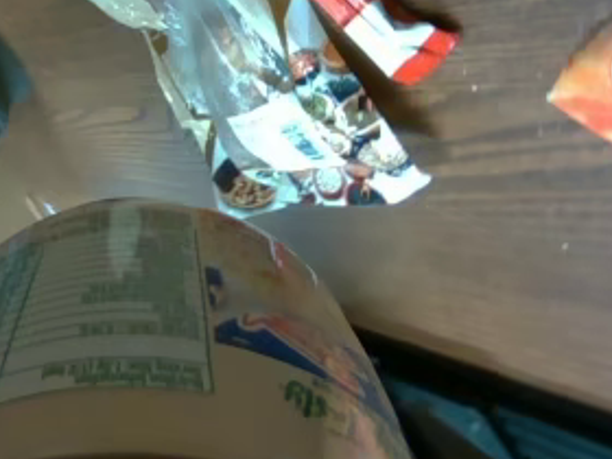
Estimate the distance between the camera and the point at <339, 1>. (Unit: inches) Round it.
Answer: 10 in.
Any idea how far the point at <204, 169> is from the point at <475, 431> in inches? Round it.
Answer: 9 in.
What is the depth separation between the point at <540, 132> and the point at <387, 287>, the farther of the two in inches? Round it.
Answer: 7 in.
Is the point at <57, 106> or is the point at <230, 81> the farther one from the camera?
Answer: The point at <57, 106>.
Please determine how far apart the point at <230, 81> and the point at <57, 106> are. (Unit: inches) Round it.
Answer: 12 in.
